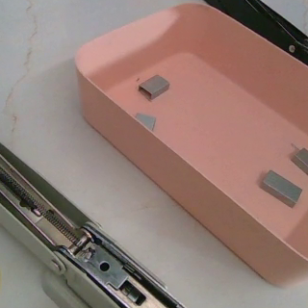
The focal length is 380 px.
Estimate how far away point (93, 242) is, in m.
0.162
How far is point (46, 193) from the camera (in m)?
0.173
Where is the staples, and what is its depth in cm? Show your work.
Location: (281, 189)
Opposite edges: (264, 177), (297, 199)
Span in pixels = √((297 − 264)² + (199 − 177)²) = 40 px
Real span ≈ 2.3 cm
Depth = focal length × real span ÷ span in pixels = 380 × 2.3 ÷ 40 = 21.8 cm
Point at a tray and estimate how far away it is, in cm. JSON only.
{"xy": [185, 174], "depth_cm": 18.7}
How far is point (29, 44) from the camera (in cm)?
27.7
